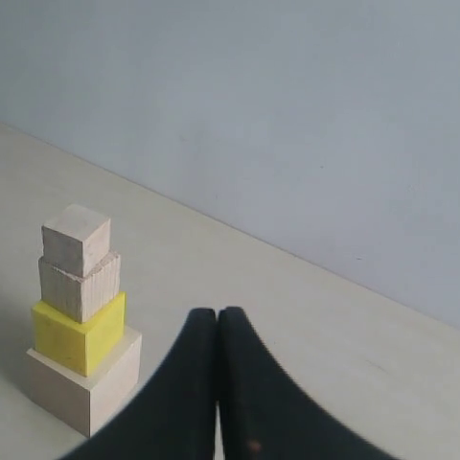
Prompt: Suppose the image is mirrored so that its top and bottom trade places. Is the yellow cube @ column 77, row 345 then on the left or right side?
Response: left

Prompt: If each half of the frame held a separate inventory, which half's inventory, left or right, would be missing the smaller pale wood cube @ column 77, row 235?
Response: right

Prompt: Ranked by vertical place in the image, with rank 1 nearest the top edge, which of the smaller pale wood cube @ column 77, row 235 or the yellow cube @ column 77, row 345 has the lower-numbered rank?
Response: the smaller pale wood cube

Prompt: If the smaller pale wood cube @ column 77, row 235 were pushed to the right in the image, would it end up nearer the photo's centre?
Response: yes

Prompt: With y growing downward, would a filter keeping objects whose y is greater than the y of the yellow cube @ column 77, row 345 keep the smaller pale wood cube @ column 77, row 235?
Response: no

